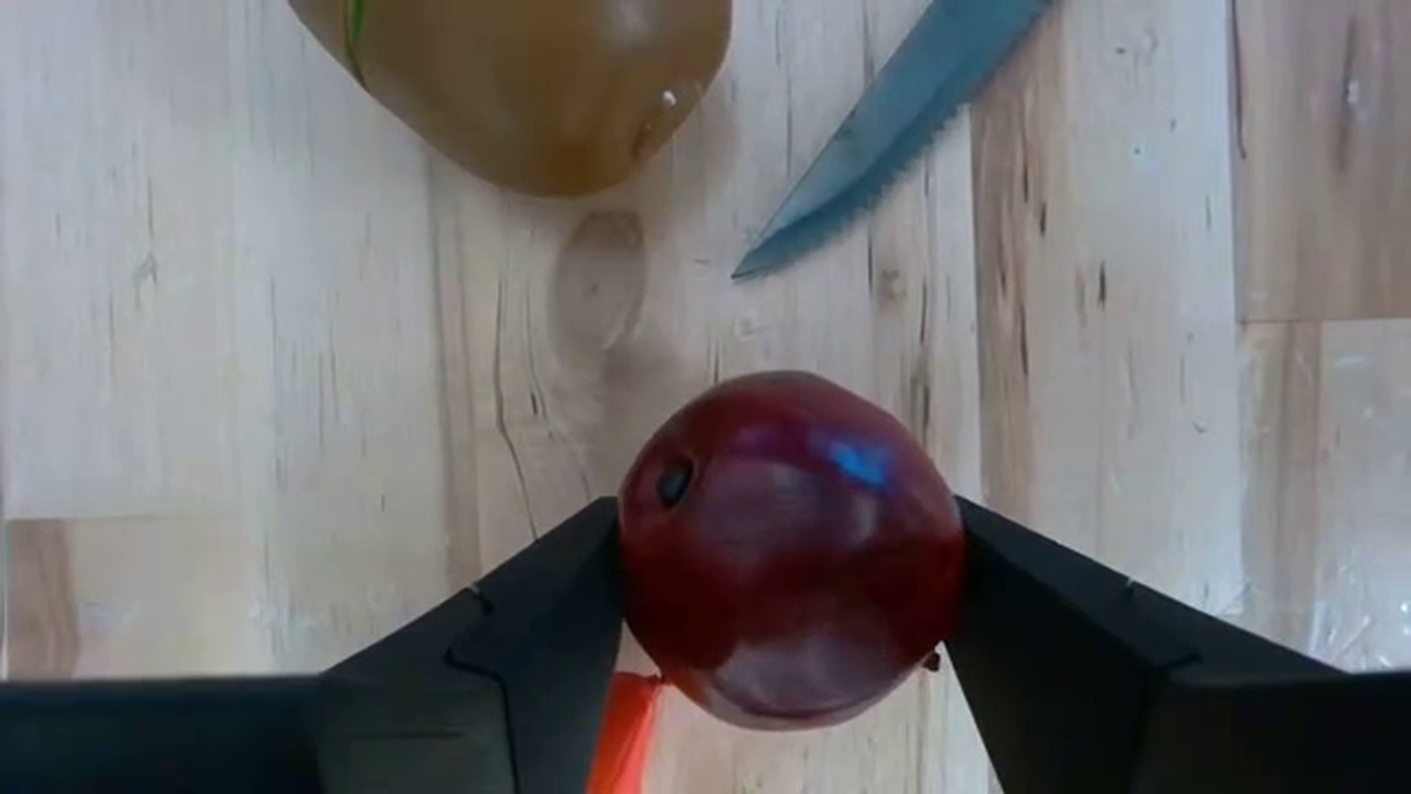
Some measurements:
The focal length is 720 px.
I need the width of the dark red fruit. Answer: Approximately 4.4 cm.
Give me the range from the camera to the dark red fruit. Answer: Approximately 8.5 cm.
